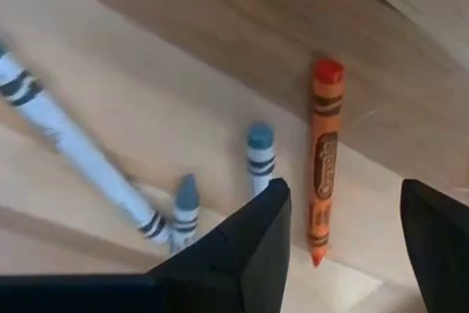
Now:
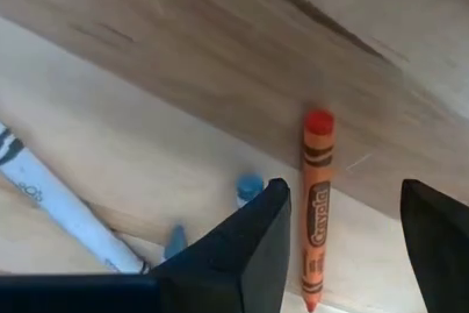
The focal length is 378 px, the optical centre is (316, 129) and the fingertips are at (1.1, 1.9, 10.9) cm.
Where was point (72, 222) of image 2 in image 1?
[89, 168]
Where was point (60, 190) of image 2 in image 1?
[78, 134]
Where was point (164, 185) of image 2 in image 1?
[176, 133]
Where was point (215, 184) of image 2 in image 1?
[225, 133]
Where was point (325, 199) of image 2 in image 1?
[332, 151]
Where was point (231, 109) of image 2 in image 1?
[241, 57]
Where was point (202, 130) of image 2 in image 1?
[213, 78]
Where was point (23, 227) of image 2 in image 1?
[42, 171]
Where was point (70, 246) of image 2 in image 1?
[87, 192]
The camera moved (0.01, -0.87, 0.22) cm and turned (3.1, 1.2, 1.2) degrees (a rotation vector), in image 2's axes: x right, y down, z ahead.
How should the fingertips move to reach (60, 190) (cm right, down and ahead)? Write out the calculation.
Same point in image 1: (78, 134)
Lens distortion: small
Corrected for the turn = (78, 134) rotated by (-3.1, -1.2, -1.2) degrees = (67, 160)
Disparity in y = 160 - 190 = -30 px
Pixels from centre = 160 - 129 = 31 px
Depth = (focal length × move down - pixels from centre × move ahead) / disparity = (378 × (-0.87) - 31 × 0.22) / (-30) = (-328.86 - 6.82) / (-30) = -335.68 / (-30) = 11.2 cm
Right of the camera = (x - centre x) × depth / focal length = (60 - 316) × 11.2 / 378 = -7.6 cm
Down from the camera = (y - centre y) × depth / focal length = (190 - 129) × 11.2 / 378 = 1.8 cm
From the fingertips = (right, down, depth) - fingertips = (-7.6, 1.8, 11.2) - (1.1, 1.9, 10.9) = (-8.7, -0.1, 0.3) cm
Between the fingers? no
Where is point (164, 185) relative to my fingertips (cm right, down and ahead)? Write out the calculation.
Same point in image 1: (176, 133)
Lens distortion: small
Corrected for the turn = (176, 133) rotated by (-3.1, -1.2, -1.2) degrees = (167, 157)
Disparity in y = 157 - 185 = -28 px
Pixels from centre = 157 - 129 = 28 px
Depth = (focal length × move down - pixels from centre × move ahead) / disparity = (378 × (-0.87) - 28 × 0.22) / (-28) = (-328.86 - 6.16) / (-28) = -335.02 / (-28) = 12.0 cm
Right of the camera = (x - centre x) × depth / focal length = (164 - 316) × 12.0 / 378 = -4.8 cm
Down from the camera = (y - centre y) × depth / focal length = (185 - 129) × 12.0 / 378 = 1.8 cm
From the fingertips = (right, down, depth) - fingertips = (-4.8, 1.8, 12.0) - (1.1, 1.9, 10.9) = (-5.9, -0.1, 1.1) cm
Between the fingers? no
